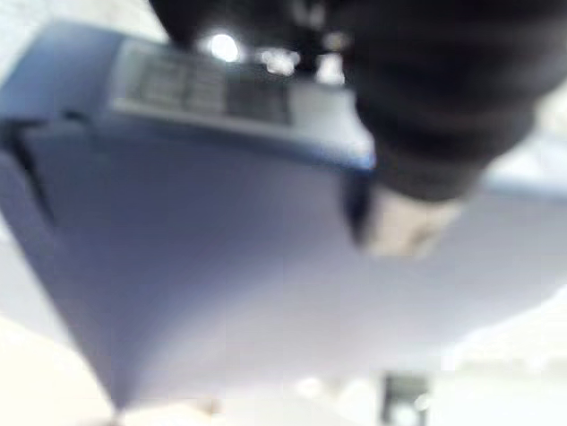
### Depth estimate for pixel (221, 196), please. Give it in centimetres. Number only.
8.8

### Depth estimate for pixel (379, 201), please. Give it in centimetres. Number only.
8.0

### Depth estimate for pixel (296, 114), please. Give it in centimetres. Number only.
9.0

